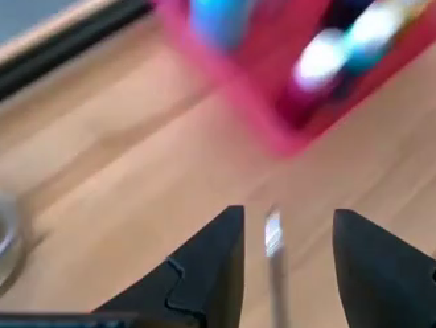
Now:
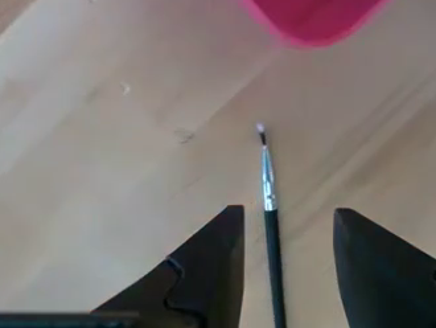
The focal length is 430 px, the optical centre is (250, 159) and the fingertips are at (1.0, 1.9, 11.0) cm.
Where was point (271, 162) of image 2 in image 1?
[279, 220]
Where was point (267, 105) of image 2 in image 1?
[278, 190]
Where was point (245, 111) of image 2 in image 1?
[265, 193]
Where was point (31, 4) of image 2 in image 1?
[152, 134]
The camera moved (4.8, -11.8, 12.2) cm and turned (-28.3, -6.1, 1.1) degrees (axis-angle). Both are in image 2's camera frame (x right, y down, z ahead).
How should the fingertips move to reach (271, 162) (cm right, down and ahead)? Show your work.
Match in image 1: (279, 220)
Lens distortion: small
Without the rotation = (279, 220) rotated by (28.3, 6.1, -1.1) degrees = (328, -1)
Shift in y = -1 - 162 = -163 px
Pixels from centre = -1 - 159 = -160 px
Depth = (focal length * move down - pixels from centre * move ahead) / shift = (430 * (-11.8) - (-160) * 12.2) / (-163) = (-5074 - (-1952)) / (-163) = -3122 / (-163) = 19.2 cm
Right of the camera = (x - centre x) * depth / focal length = (271 - 250) * 19.2 / 430 = 0.9 cm
Down from the camera = (y - centre y) * depth / focal length = (162 - 159) * 19.2 / 430 = 0.1 cm
Offset = (right, down, depth) - fingertips = (0.9, 0.1, 19.2) - (1.0, 1.9, 11.0) = (-0.1, -1.8, 8.2) cm
Between the fingers? no
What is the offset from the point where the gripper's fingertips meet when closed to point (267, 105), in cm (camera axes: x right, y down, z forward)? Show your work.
Match in image 1: (278, 190)
Lens distortion: small
Without the rotation = (278, 190) rotated by (28.3, 6.1, -1.1) degrees = (329, -37)
Shift in y = -37 - 105 = -142 px
Pixels from centre = -37 - 159 = -196 px
Depth = (focal length * move down - pixels from centre * move ahead) / shift = (430 * (-11.8) - (-196) * 12.2) / (-142) = (-5074 - (-2391.2)) / (-142) = -2682.8 / (-142) = 18.9 cm
Right of the camera = (x - centre x) * depth / focal length = (267 - 250) * 18.9 / 430 = 0.7 cm
Down from the camera = (y - centre y) * depth / focal length = (105 - 159) * 18.9 / 430 = -2.4 cm
Offset = (right, down, depth) - fingertips = (0.7, -2.4, 18.9) - (1.0, 1.9, 11.0) = (-0.3, -4.3, 7.9) cm
Between the fingers? no
